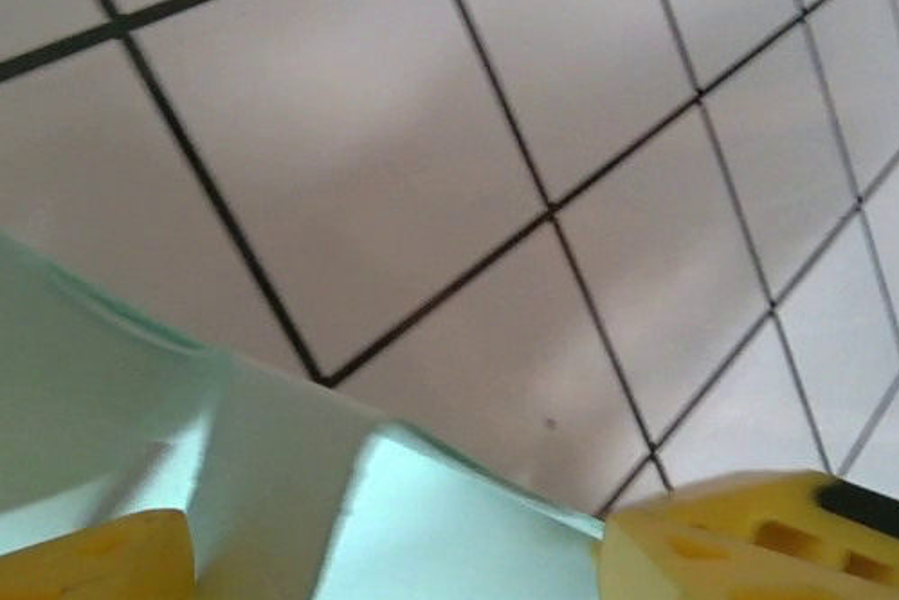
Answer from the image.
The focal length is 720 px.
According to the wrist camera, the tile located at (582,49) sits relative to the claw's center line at 4cm up.
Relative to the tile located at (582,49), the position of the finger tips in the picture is lower.
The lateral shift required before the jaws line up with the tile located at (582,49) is 7cm right.
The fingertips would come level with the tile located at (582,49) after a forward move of 19cm.
